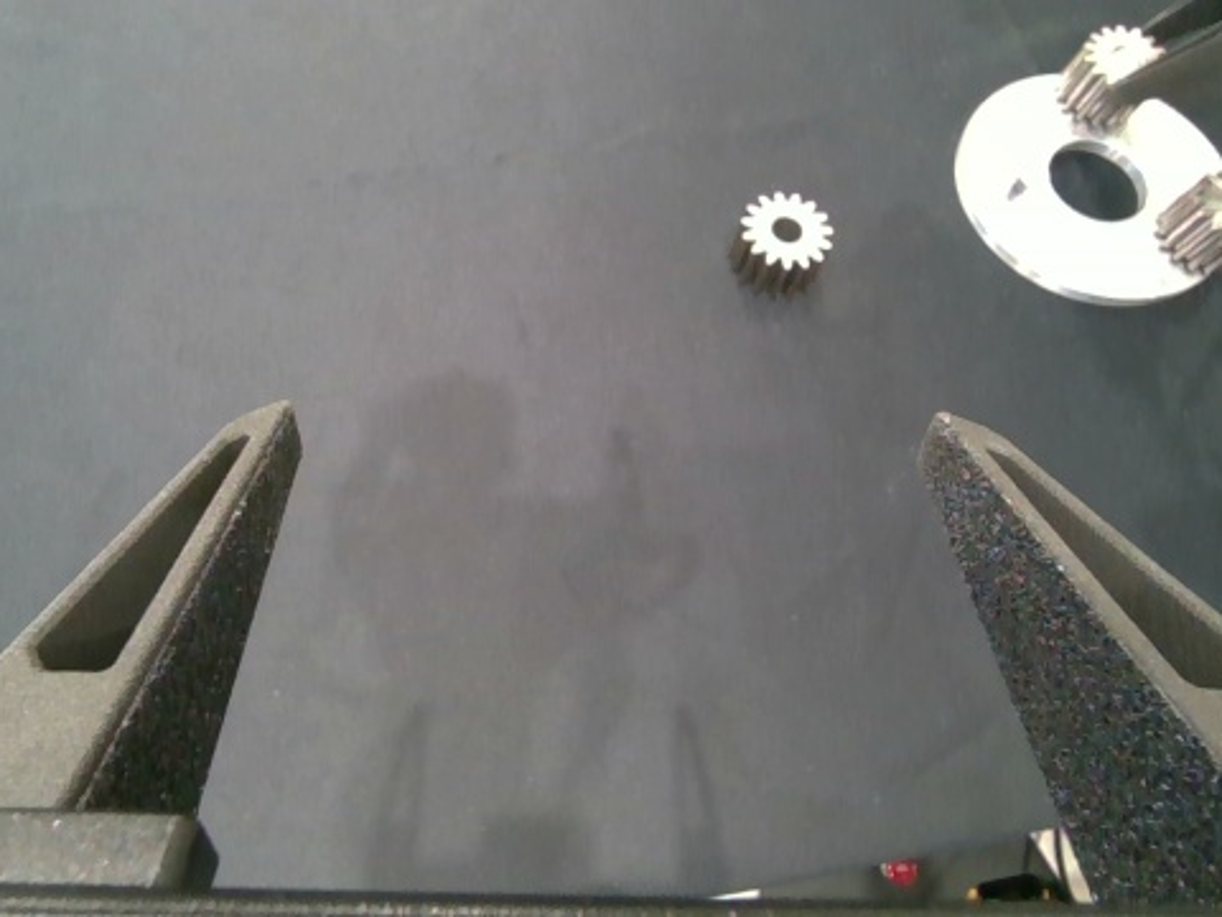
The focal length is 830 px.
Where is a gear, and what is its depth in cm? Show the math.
Pixel: (782, 240)
Edges: (759, 288), (803, 199)
Apparent size = sqrt((803 - 759)^2 + (288 - 199)^2) = 99 px
Actual size ≈ 4.7 cm
Depth = focal length * actual size / apparent size = 830 * 4.7 / 99 = 39.4 cm
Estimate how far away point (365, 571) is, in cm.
34.8
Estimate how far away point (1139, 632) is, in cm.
8.2
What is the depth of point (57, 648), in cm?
8.0
